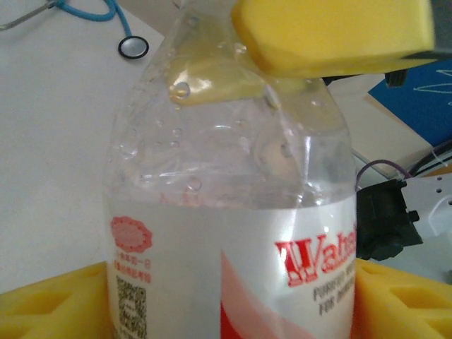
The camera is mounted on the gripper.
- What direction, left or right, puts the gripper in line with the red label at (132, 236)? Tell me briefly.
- Pretty sure it's left.
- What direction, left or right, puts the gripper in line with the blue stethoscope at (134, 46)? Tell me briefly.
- Pretty sure it's left.
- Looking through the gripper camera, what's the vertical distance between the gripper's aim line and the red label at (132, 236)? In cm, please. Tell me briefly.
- Roughly 3.3 centimetres up.
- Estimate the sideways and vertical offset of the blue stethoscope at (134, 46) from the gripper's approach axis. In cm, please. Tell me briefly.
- It's 14.8 centimetres left and 5.8 centimetres up.
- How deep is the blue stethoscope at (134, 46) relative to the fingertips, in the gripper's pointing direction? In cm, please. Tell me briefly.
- I'd say 40.1 centimetres.
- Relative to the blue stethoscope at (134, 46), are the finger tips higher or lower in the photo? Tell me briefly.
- In the photo, the finger tips appear lower than the blue stethoscope at (134, 46).
